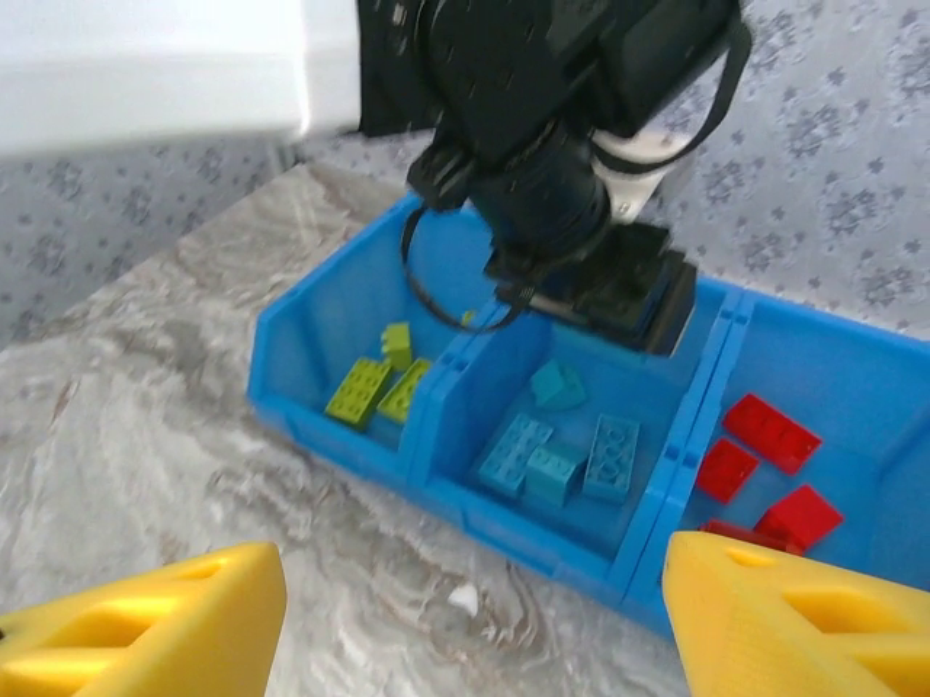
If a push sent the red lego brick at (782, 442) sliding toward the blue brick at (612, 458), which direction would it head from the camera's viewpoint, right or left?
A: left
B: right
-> A
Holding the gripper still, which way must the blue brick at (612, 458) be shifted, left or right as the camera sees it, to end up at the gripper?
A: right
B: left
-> B
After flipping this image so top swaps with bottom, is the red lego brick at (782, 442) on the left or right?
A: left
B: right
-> B
